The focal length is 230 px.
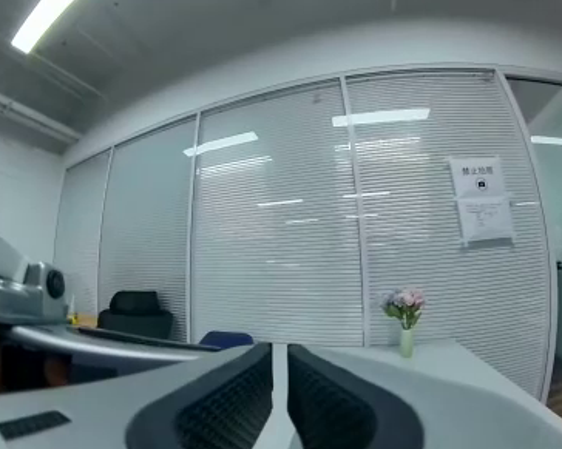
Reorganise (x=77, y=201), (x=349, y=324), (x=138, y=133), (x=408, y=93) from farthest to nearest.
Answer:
(x=77, y=201)
(x=138, y=133)
(x=408, y=93)
(x=349, y=324)

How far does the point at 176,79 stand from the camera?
6.259 feet

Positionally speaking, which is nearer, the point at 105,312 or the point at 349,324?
the point at 349,324

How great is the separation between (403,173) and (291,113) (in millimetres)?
819

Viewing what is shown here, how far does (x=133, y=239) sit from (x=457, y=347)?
2226 mm

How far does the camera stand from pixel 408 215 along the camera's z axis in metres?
1.16

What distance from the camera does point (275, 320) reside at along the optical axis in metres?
1.26

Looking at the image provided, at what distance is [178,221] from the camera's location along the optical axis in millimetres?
1578

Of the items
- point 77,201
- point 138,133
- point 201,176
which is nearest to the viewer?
point 201,176

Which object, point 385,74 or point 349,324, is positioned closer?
point 349,324

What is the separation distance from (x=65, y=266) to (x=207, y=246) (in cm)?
195.7

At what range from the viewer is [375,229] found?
3.922 feet

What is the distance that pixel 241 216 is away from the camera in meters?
1.44

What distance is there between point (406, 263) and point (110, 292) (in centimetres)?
222.3

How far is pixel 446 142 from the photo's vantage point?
45.38 inches

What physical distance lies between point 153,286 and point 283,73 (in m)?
1.83

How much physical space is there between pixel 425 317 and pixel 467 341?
27.7cm

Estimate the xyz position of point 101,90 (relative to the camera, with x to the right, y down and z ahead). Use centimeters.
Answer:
(-237.4, -179.9, 239.8)

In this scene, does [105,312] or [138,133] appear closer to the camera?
[105,312]

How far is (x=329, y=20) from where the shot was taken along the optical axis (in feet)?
5.08

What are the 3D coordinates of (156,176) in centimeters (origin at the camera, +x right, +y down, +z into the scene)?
(-100.0, -39.0, 173.4)

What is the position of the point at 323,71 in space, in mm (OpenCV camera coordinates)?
(297, -1075, 1464)

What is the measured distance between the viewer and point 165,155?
5.736ft
